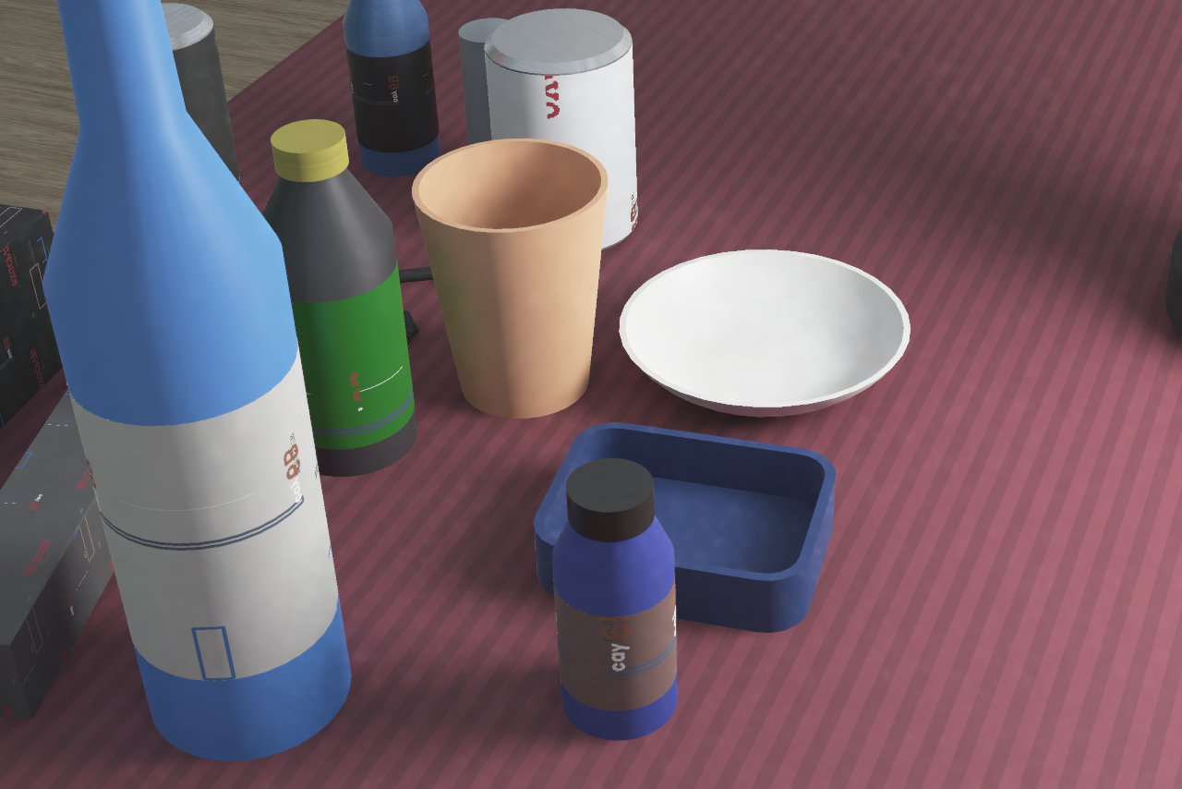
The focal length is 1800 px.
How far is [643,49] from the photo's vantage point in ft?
3.750

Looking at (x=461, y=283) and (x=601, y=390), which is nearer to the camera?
(x=461, y=283)

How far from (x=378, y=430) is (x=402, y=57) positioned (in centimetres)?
28.0

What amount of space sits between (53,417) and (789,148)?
454mm

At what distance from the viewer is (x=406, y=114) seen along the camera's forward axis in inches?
39.19

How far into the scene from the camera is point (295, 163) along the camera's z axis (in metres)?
0.717

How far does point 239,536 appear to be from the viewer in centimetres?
59.6

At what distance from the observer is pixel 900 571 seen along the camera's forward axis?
0.721m

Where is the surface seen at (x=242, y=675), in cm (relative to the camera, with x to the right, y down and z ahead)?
(-12.2, 9.8, 62.9)

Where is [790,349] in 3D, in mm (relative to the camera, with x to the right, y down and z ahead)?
(94, -21, 848)

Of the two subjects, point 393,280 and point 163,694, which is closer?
point 163,694

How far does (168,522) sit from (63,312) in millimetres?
79

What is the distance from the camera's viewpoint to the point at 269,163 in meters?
1.036

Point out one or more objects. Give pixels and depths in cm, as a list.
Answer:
- cup (516, 274): 76.3 cm
- tray (717, 519): 74.8 cm

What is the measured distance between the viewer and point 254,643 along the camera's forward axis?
2.043 ft

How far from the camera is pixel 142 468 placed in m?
0.576

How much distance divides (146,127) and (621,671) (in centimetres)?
24.7

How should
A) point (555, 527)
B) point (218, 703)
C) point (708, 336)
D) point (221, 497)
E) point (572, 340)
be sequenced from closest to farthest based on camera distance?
point (221, 497), point (218, 703), point (555, 527), point (572, 340), point (708, 336)
